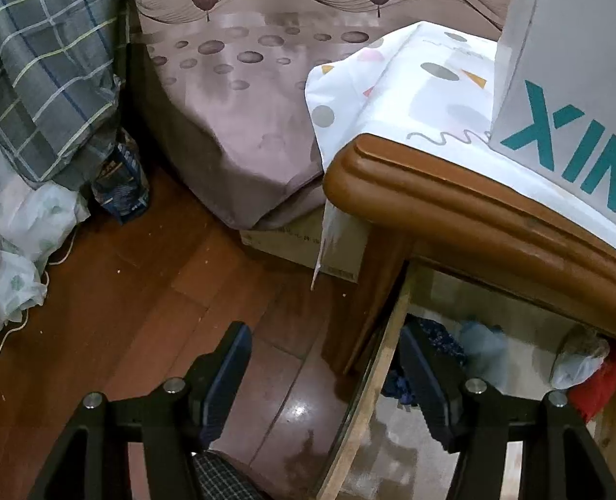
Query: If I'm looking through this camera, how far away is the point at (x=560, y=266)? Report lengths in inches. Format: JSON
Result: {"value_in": 3.9}
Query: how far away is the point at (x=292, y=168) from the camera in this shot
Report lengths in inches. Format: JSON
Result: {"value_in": 18.1}
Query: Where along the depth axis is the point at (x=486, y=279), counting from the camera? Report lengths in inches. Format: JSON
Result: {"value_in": 6.6}
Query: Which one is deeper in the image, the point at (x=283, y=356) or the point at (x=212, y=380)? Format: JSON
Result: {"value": "point at (x=283, y=356)"}
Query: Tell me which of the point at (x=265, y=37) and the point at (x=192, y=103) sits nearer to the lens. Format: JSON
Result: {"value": "point at (x=265, y=37)"}
